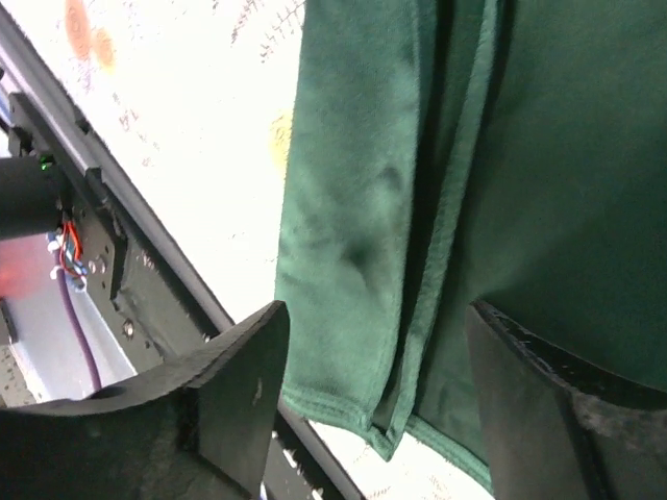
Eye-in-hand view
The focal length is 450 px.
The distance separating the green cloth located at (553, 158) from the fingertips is 71 mm.
